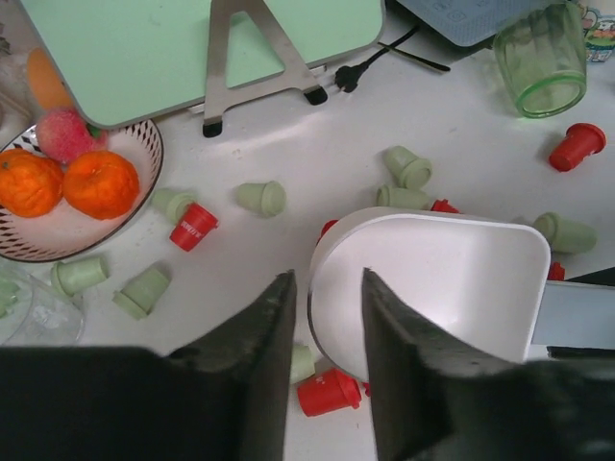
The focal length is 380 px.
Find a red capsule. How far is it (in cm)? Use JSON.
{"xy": [330, 392], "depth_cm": 27.4}
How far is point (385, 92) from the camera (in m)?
0.452
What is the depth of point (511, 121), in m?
0.410
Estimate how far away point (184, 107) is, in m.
0.414
